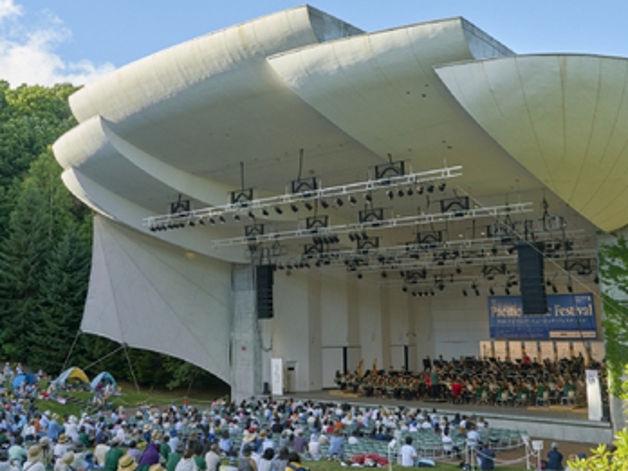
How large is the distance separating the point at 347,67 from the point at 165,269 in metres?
14.4

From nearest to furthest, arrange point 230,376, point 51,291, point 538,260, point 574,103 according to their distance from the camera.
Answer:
point 574,103 < point 538,260 < point 230,376 < point 51,291

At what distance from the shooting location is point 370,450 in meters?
14.3

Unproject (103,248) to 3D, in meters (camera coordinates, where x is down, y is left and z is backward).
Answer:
(0.49, 8.33, -26.22)

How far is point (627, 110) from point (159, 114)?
1206 centimetres

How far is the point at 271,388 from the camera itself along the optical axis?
1057 inches

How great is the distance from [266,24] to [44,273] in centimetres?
2512

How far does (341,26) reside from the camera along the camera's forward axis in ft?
53.7

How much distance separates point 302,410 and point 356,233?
263 inches

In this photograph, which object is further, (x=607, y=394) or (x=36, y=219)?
(x=36, y=219)

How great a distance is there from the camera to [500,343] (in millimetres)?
34839

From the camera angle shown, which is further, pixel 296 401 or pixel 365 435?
pixel 296 401

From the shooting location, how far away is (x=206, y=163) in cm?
2174

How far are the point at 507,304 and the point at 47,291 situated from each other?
73.6ft

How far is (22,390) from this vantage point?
23107mm

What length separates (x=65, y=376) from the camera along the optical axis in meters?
25.8

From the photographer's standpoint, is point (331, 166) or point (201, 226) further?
point (201, 226)

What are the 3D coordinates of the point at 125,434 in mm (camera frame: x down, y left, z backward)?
(4084, 3893, -13766)

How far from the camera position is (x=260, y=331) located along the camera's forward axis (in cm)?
2759

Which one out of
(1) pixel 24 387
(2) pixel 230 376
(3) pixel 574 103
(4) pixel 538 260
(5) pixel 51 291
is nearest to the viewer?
(3) pixel 574 103

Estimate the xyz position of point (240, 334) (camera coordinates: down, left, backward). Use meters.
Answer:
(4.09, 3.05, -27.87)

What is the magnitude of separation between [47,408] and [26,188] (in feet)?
62.3

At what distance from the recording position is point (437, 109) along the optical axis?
16.0 meters
